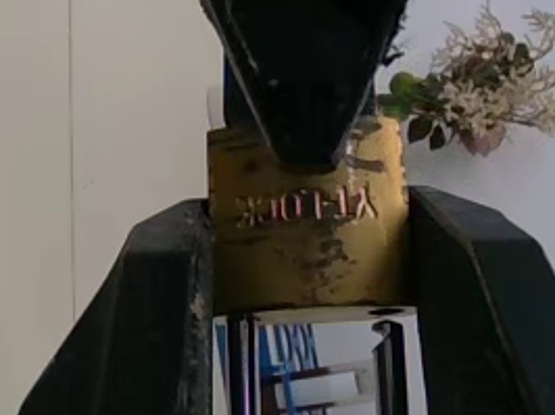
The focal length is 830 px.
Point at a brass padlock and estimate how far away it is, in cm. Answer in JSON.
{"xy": [309, 245], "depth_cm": 9.3}
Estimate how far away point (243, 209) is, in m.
0.095
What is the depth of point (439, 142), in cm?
68.2
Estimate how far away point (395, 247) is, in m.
0.094
